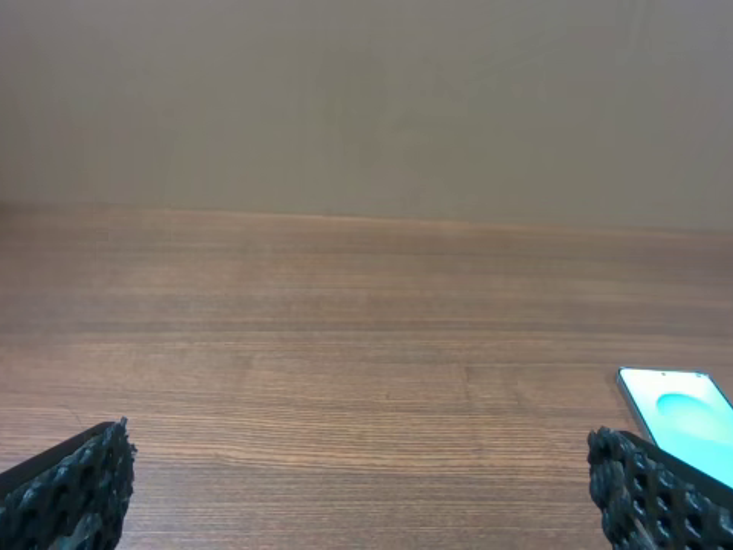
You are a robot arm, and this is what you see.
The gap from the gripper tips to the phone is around 33.1 cm.
